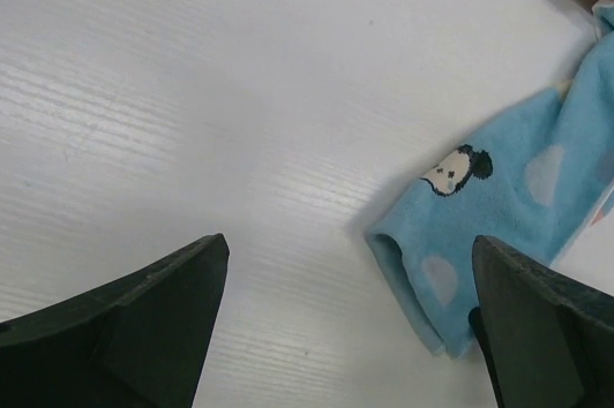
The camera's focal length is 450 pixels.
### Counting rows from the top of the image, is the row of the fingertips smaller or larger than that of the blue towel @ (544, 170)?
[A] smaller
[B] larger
B

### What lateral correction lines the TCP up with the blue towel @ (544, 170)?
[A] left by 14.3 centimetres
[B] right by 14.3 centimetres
B

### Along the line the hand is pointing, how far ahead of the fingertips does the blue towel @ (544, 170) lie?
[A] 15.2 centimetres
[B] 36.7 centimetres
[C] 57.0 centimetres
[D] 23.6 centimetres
A

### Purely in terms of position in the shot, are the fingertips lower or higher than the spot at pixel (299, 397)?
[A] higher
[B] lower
A

